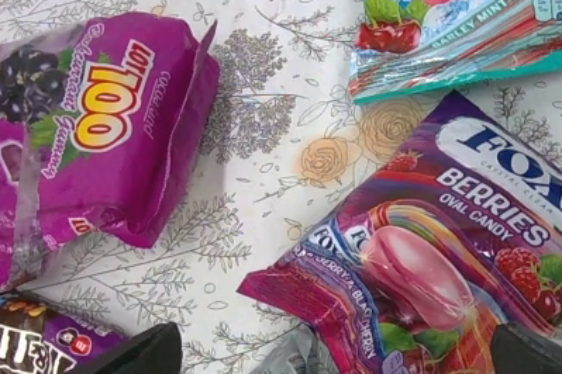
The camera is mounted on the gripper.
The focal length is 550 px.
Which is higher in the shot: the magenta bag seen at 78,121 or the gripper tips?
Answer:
The magenta bag seen at 78,121.
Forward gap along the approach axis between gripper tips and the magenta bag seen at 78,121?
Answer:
13.7 cm.
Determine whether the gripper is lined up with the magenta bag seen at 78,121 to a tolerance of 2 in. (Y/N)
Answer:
N.
